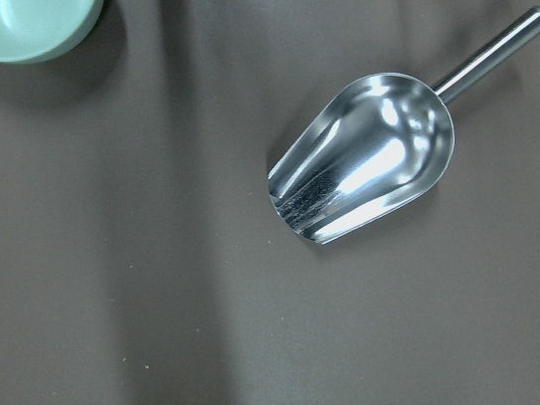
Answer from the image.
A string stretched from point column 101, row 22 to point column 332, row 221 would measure 247 millimetres.
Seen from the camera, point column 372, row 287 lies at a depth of 373 millimetres.
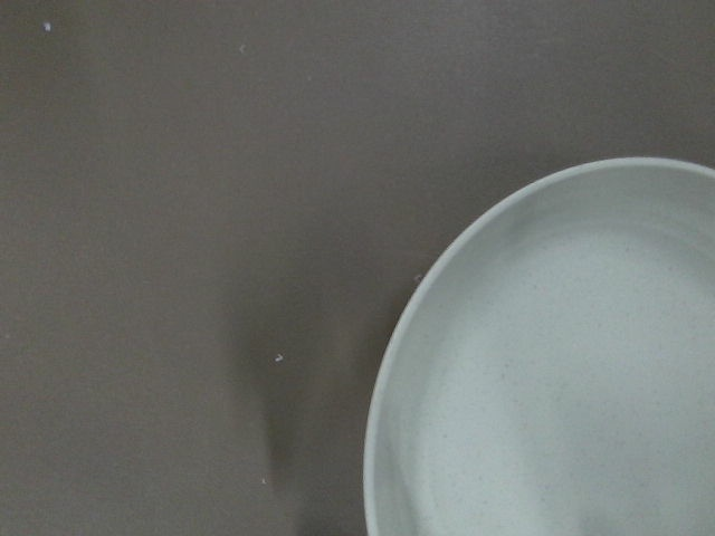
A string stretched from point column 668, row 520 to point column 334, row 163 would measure 181 millimetres.
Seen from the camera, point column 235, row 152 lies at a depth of 174 millimetres.
